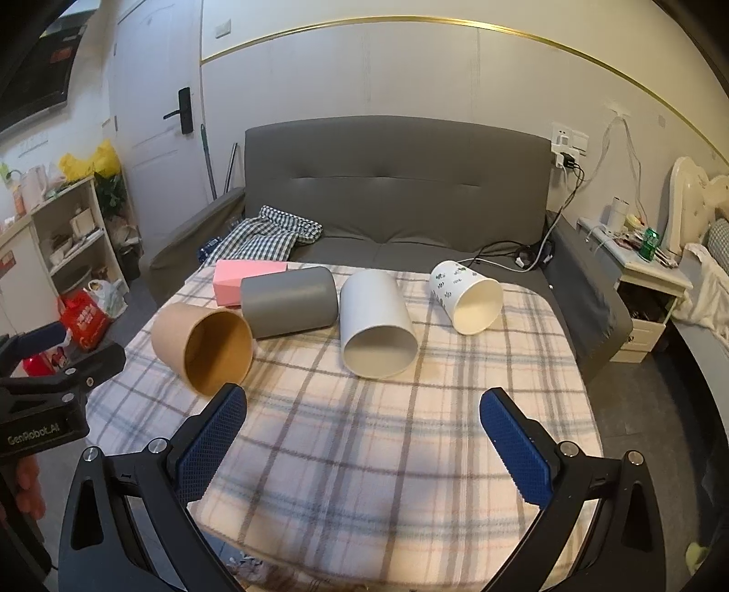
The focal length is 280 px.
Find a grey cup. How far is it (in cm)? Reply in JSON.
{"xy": [290, 301], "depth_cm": 28.5}
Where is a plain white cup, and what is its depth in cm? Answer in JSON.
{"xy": [376, 319], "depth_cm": 23.6}
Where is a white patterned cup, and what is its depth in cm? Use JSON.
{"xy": [465, 294], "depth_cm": 28.3}
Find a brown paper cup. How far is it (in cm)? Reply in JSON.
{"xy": [201, 346], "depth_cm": 29.1}
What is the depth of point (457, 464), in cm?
19.3
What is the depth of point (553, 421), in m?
0.212
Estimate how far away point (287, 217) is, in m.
0.976
